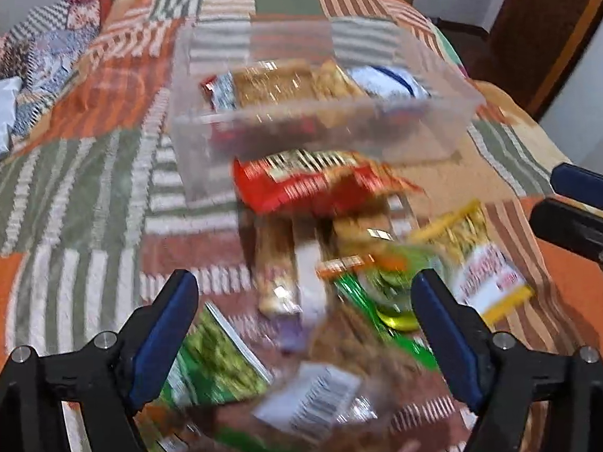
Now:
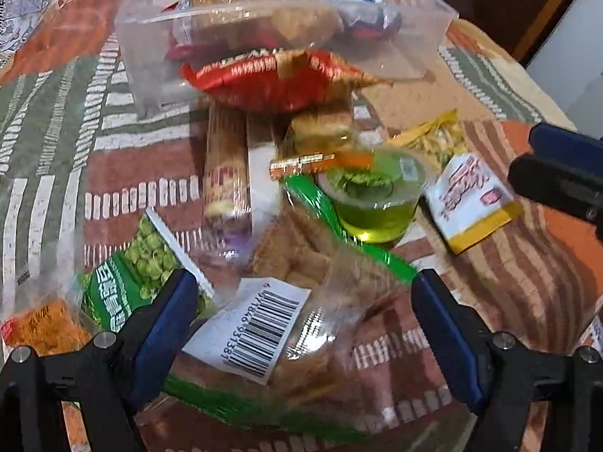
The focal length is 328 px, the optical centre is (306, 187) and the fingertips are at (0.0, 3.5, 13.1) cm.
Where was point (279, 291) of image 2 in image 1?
[336, 377]
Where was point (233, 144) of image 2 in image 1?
[281, 241]
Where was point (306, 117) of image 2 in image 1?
[347, 221]
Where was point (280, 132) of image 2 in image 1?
[323, 232]
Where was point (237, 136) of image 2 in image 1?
[284, 233]
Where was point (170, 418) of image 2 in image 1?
out of view
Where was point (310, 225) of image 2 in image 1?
[358, 322]
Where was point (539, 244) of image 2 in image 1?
[548, 318]
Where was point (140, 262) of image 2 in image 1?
[204, 350]
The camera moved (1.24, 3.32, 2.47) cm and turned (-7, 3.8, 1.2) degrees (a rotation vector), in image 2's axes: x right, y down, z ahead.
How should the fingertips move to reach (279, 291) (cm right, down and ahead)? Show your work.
Same point in image 1: (336, 377)
Lens distortion: too large to triangulate
Depth by eye ~ 11.6 cm
Right of the camera = (x - centre x) * depth / focal length = (279 - 306) * 11.6 / 328 = -1.0 cm
Down from the camera = (y - centre y) * depth / focal length = (291 - 187) * 11.6 / 328 = 3.7 cm
From the fingertips = (right, down, depth) - fingertips = (-1.0, 3.7, 11.6) - (0.0, 3.5, 13.1) = (-1.0, 0.2, -1.5) cm
Between the fingers? yes
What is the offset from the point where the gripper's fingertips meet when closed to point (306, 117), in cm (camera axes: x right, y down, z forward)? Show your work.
Same point in image 1: (347, 221)
Lens distortion: small
With the camera's turn undone = (347, 221) rotated by (7, -3.8, -1.2) degrees = (325, 180)
Shift in y = 180 - 117 = 63 px
Pixels from centre = 180 - 187 = -7 px
Depth = (focal length * move down - pixels from centre * move ahead) / shift = (328 * 3.32 - (-7) * 2.47) / 63 = (1088.96 - (-17.29)) / 63 = 1106.25 / 63 = 17.6 cm
Right of the camera = (x - centre x) * depth / focal length = (306 - 306) * 17.6 / 328 = 0.0 cm
Down from the camera = (y - centre y) * depth / focal length = (117 - 187) * 17.6 / 328 = -3.8 cm
From the fingertips = (right, down, depth) - fingertips = (0.0, -3.8, 17.6) - (0.0, 3.5, 13.1) = (0.0, -7.3, 4.5) cm
Between the fingers? no
